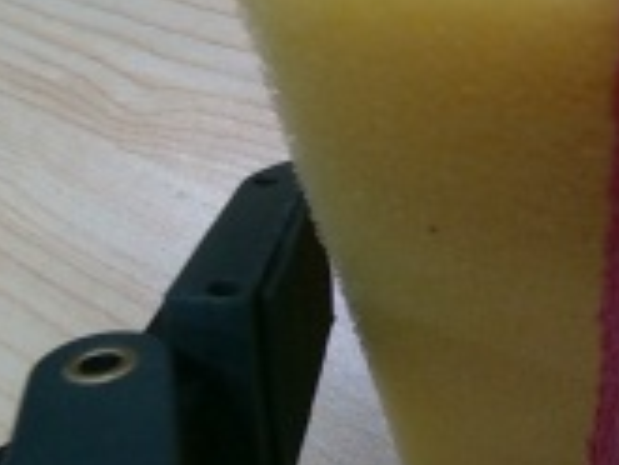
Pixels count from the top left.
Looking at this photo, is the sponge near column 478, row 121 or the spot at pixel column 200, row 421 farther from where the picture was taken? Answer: the spot at pixel column 200, row 421
